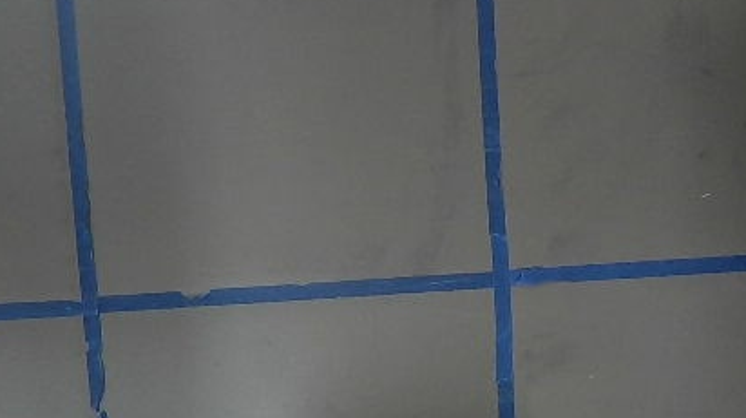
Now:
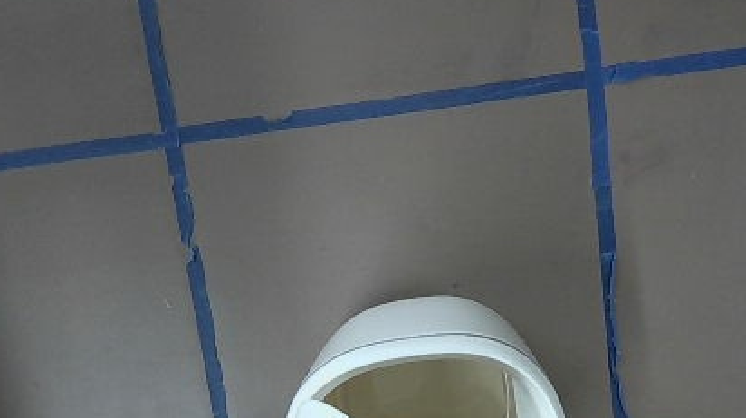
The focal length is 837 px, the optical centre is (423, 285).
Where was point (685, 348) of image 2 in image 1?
out of view
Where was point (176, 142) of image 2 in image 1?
[95, 310]
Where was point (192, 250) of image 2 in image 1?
[100, 416]
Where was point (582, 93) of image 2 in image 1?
[489, 292]
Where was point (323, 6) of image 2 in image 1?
[248, 195]
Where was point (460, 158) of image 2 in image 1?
[370, 345]
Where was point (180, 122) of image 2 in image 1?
[100, 292]
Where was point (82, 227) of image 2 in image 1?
out of view
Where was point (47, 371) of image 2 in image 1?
out of view
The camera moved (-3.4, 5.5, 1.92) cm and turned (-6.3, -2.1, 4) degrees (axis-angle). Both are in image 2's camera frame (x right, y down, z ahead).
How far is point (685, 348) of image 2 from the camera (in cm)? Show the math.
In image 1: out of view, so can't triangulate
Depth by eye ~ 50.7 cm
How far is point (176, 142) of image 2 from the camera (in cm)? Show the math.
In image 1: (95, 310)
Lens distortion: small
With the camera's turn undone = (95, 310) rotated by (6.3, 2.1, -4) degrees = (129, 240)
Shift in y = 240 - 142 = 98 px
Pixels from centre = 240 - 285 = -45 px
Depth = (focal length * move down - pixels from centre * move ahead) / shift = (837 * 5.5 - (-45) * 1.92) / 98 = (4603.5 - (-86.4)) / 98 = 4689.9 / 98 = 47.9 cm
